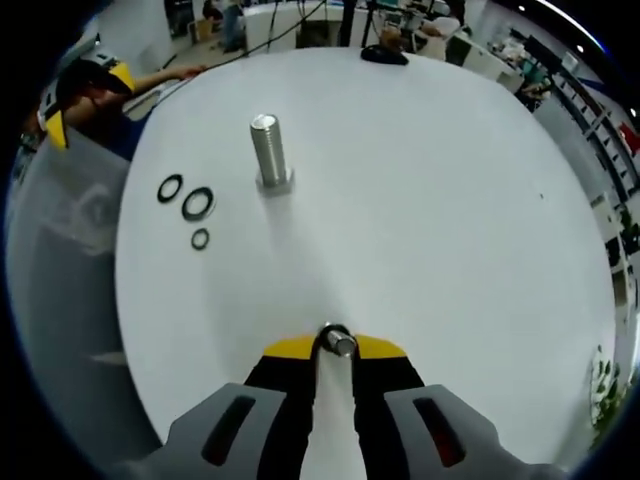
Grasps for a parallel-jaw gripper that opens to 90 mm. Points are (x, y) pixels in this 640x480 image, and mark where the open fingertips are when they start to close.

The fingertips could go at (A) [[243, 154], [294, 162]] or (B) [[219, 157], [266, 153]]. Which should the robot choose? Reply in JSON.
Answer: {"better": "A", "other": "finger_hits_object"}

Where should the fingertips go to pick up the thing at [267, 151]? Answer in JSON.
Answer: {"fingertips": [[242, 157], [297, 145]]}

